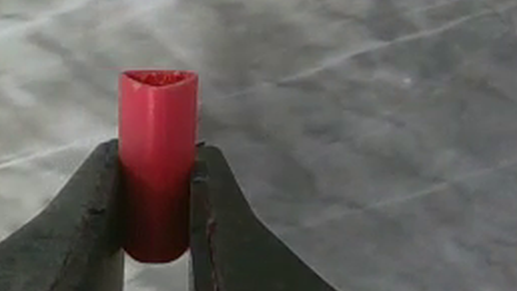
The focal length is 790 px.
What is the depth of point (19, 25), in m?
0.156
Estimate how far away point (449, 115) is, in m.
0.153
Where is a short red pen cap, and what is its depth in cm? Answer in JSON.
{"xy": [157, 151], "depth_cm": 12.4}
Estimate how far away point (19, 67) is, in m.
0.161
